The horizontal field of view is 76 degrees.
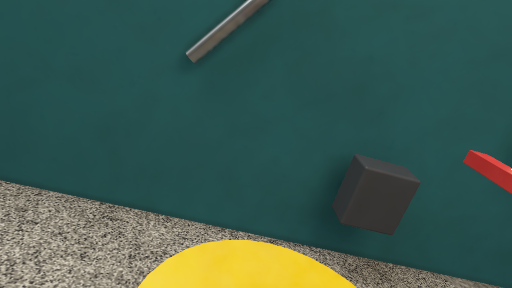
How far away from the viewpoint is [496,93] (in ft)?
5.632

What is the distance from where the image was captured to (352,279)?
183.8cm

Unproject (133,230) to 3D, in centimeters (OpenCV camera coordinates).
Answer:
(-62.4, 44.1, 168.1)

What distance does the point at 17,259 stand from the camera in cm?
132.9

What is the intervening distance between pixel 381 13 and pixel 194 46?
879 mm

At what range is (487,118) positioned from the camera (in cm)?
176.6

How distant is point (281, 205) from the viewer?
189.0cm

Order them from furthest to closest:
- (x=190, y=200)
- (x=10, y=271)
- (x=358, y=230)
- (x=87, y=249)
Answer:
(x=358, y=230) > (x=190, y=200) > (x=87, y=249) > (x=10, y=271)

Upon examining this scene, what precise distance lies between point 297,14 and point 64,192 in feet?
4.976

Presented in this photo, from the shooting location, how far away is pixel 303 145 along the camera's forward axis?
1760mm

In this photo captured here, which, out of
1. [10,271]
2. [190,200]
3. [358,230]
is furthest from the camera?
[358,230]

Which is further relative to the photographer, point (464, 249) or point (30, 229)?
point (464, 249)

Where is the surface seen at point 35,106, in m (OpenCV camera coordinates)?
(-1.070, -0.182, 1.601)

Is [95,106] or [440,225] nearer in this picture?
[95,106]

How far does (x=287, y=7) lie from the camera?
59.20 inches

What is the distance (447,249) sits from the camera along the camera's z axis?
2.082 metres

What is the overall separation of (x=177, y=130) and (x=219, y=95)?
285mm

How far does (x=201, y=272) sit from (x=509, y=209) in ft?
7.192

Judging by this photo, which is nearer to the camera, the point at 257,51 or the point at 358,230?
the point at 257,51

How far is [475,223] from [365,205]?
93.2 cm

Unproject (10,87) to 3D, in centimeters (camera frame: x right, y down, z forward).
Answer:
(-116.2, -26.7, 156.1)

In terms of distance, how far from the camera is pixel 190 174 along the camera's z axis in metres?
1.784

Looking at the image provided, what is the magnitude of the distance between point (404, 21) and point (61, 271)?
6.107 feet
